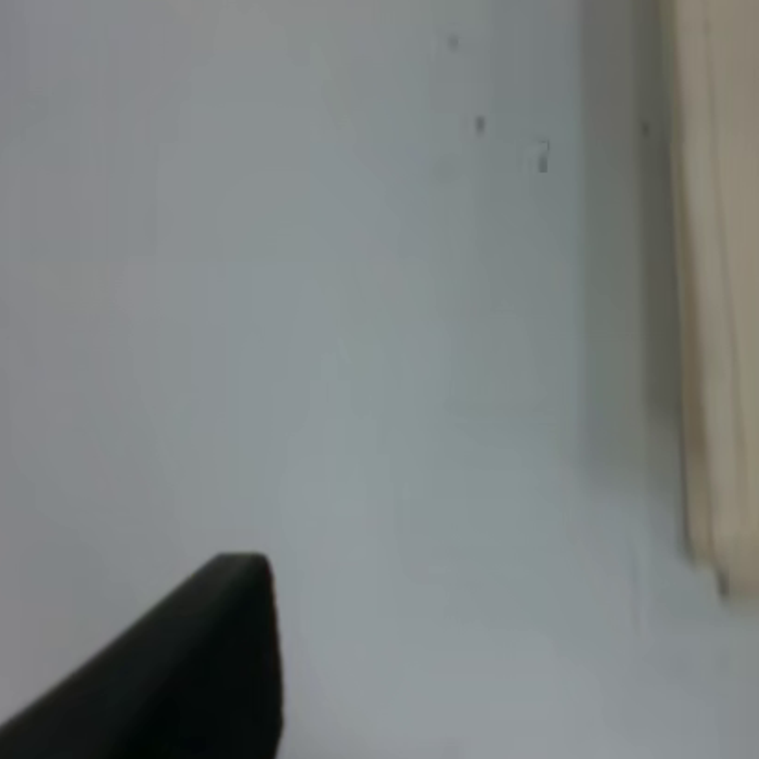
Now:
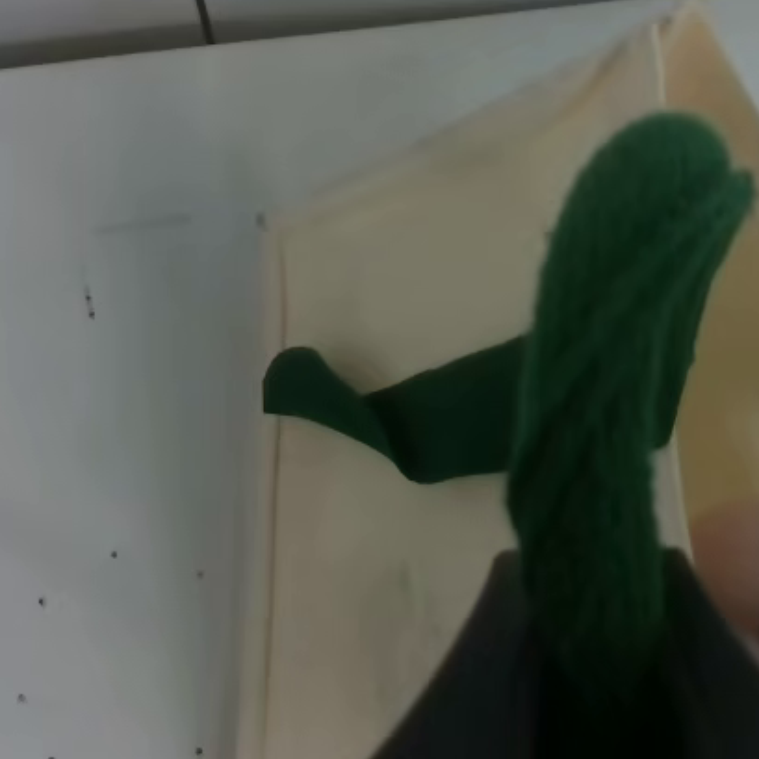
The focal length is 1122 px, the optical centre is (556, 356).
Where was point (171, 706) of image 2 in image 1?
[674, 40]
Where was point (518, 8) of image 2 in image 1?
out of view
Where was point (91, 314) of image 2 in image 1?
out of view
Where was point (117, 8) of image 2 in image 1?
out of view
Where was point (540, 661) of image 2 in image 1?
on the gripper
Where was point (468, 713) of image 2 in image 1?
on the gripper
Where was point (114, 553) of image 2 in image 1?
out of view
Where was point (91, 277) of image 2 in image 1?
out of view
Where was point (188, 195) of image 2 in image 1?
out of view
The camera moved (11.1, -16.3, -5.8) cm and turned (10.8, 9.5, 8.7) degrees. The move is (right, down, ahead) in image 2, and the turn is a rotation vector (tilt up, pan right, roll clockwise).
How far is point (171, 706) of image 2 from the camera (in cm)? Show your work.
Match in image 1: (674, 40)
Lens distortion: small
Without the rotation = (674, 40) rotated by (-10.8, -9.5, -8.7) degrees = (455, 259)
Parallax in y = 259 - 706 = -447 px
Pixels from centre = 259 - 356 = -97 px
Depth = (focal length × move down - pixels from centre × move ahead) / parallax = (1122 × (-16.3) - (-97) × (-5.8)) / (-447) = (-18288.6 - 562.6) / (-447) = -18851.2 / (-447) = 42.2 cm
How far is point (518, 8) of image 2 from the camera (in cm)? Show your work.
Match in image 1: out of view, so can't triangulate
Depth by eye ≈ 54.7 cm
